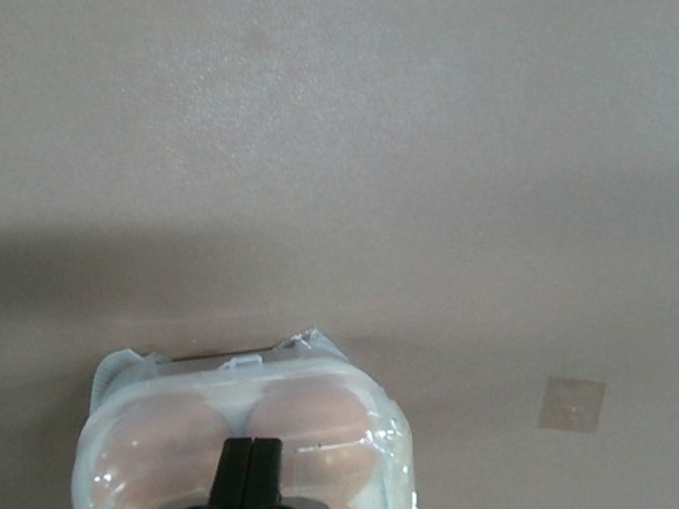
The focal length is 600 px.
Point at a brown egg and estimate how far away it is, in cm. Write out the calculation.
Location: (321, 421)
Edge pixels: (302, 386), (320, 491)
Apparent span = sqrt((320 - 302)**2 + (491 - 386)**2) = 107 px
True span ~ 3.1 cm
Distance from the camera = focal length * true span / apparent span = 600 * 3.1 / 107 = 17.4 cm
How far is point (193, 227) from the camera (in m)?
0.22
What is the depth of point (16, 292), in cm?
20.7
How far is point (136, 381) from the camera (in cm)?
19.3
